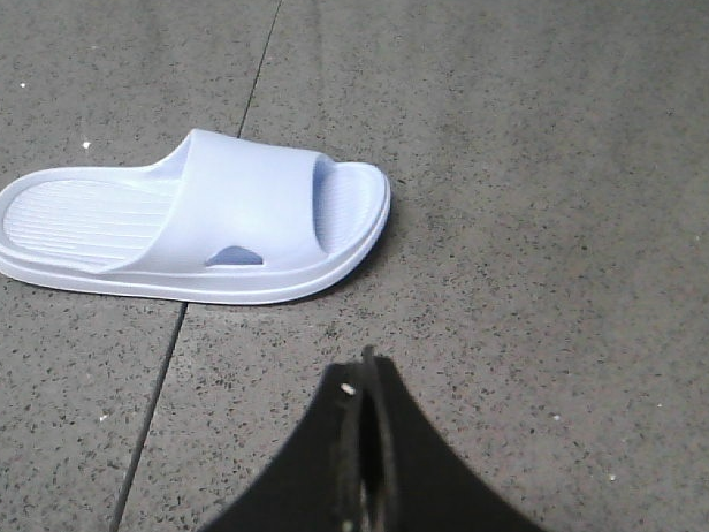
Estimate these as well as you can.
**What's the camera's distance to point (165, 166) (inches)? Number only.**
14.1

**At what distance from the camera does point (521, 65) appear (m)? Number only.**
0.496

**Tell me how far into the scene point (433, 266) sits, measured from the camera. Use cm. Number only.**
34.7

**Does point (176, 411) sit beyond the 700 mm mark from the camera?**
No.

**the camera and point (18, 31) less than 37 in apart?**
Yes.

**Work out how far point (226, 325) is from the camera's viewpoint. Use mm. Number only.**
318

